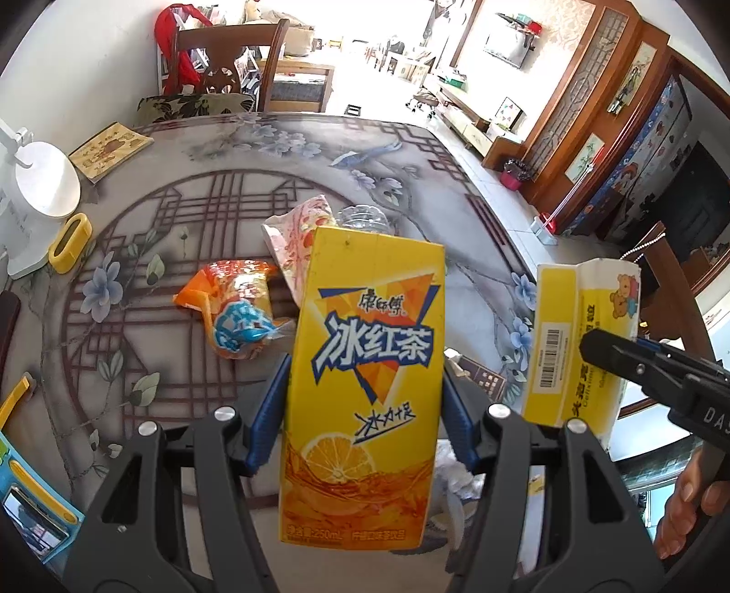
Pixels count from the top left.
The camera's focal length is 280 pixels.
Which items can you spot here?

Drink carton, colourful wrappers, yellow package, white lamp, chairs, wall-mounted screen

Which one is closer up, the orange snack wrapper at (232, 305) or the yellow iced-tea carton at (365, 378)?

the yellow iced-tea carton

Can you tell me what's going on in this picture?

A black gripper is positioned around a yellow drink carton above a cluttered, patterned table in a home, with a hand and another black device at the right.

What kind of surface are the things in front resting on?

They are on a greyish table decorated with flowers and a dark lattice pattern.

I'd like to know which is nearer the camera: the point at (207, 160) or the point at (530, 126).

the point at (207, 160)

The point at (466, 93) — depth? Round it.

9 feet

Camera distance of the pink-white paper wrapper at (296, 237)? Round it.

1 foot

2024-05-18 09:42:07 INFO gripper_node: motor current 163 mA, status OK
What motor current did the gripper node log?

The gripper node logged a motor current of 163 mA.

